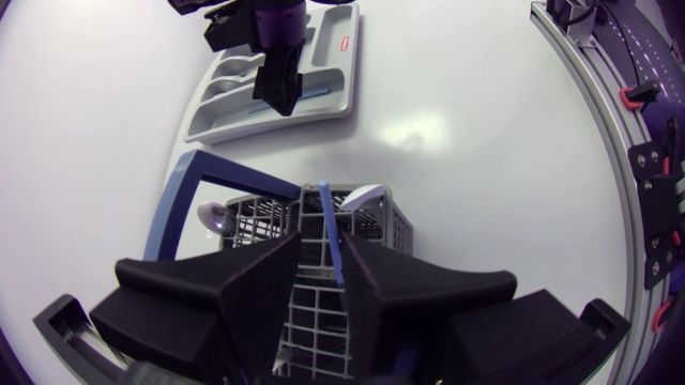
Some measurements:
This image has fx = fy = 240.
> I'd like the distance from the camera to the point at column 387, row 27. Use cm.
36.7 cm
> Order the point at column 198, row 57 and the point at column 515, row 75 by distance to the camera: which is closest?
the point at column 515, row 75
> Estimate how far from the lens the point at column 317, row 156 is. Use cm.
33.0 cm
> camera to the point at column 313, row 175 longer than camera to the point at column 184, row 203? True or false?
true
